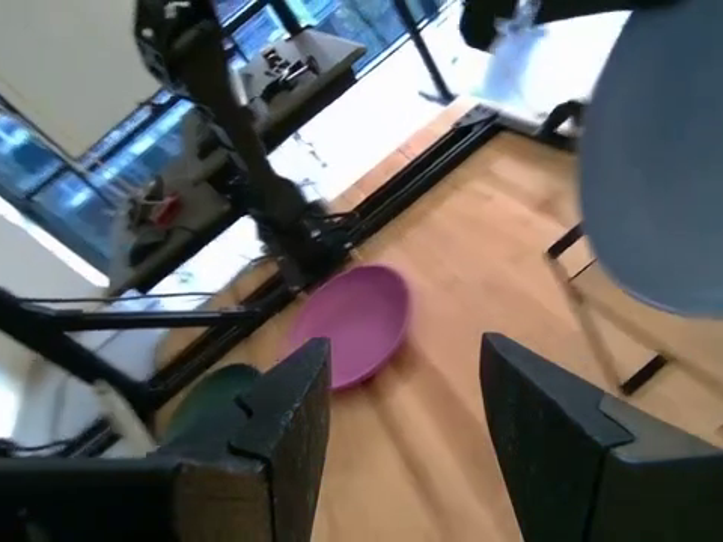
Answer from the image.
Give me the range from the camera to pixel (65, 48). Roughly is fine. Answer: 2690 mm
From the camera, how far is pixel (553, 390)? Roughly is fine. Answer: 76 mm
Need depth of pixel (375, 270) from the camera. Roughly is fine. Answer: 682 mm
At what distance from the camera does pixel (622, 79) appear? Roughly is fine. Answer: 267 mm
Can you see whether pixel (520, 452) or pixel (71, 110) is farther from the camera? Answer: Pixel (71, 110)
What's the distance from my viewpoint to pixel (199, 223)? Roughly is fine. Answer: 1057 mm
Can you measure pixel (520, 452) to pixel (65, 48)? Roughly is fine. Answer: 3351 mm
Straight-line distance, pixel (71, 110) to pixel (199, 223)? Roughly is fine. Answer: 2406 mm
